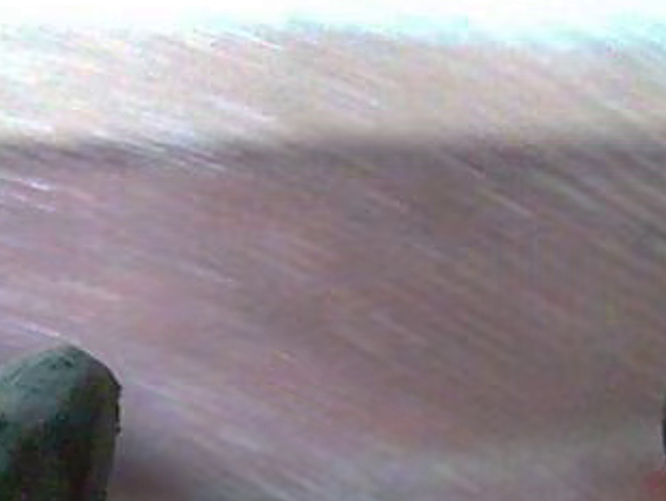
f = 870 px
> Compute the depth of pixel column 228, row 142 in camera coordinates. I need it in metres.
0.348 metres
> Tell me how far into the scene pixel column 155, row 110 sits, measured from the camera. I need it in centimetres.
34.2 centimetres
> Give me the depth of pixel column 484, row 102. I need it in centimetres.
32.8 centimetres
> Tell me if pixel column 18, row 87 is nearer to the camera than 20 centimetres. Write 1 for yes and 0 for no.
0
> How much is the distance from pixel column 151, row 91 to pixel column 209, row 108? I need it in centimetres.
2.3 centimetres
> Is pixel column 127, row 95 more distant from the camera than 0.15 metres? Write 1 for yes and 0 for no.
1
